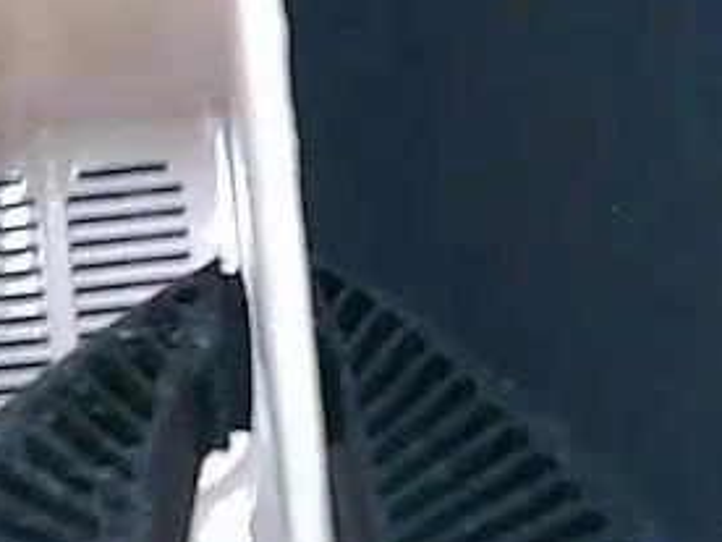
**Question:** What's the range from the camera to the surface at (477, 252)?
**Answer:** 27.8 cm, roughly.

**Question:** From the camera's point of view, which is nearer: the surface at (495, 522) or the surface at (647, 399)?
**Answer:** The surface at (495, 522) is closer to the camera.

**Question:** Which is farther out, the surface at (108, 365) or the surface at (412, 150)?
**Answer:** The more distant is the surface at (412, 150).

**Question:** Work out how far the surface at (495, 312) is from the camera's viewpoint.
**Answer:** That's 27.9 cm.

**Question:** distance camera the surface at (519, 498)
**Answer:** Depth: 9.9 cm.

